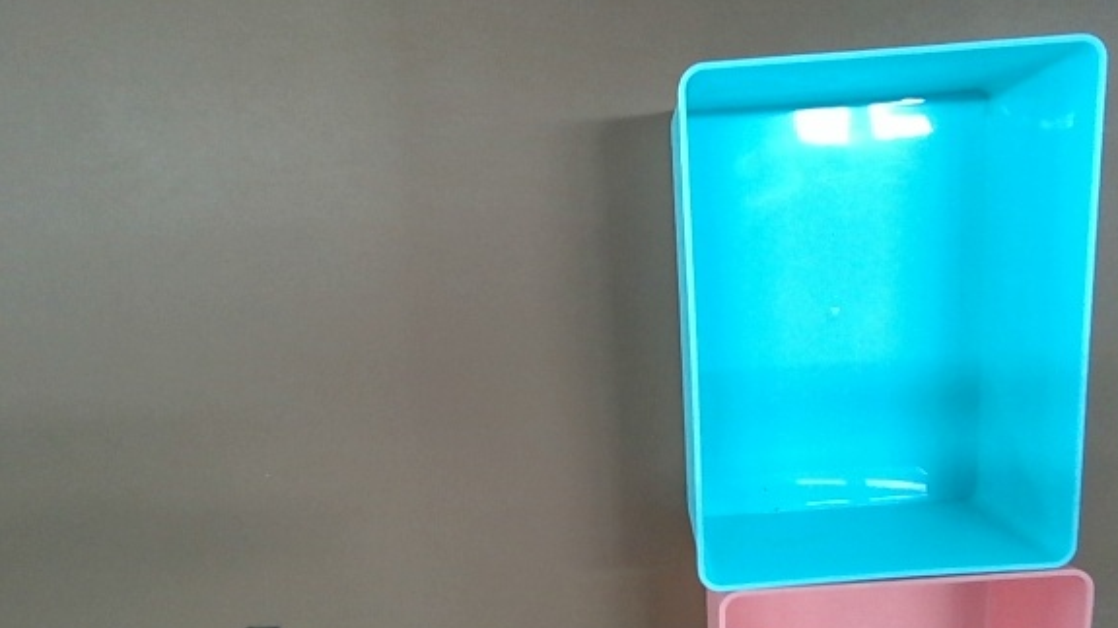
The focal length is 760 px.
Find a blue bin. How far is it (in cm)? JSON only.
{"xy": [887, 207], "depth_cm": 53.3}
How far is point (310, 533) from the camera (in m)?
0.58
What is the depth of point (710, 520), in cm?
57.2
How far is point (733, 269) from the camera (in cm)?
54.2
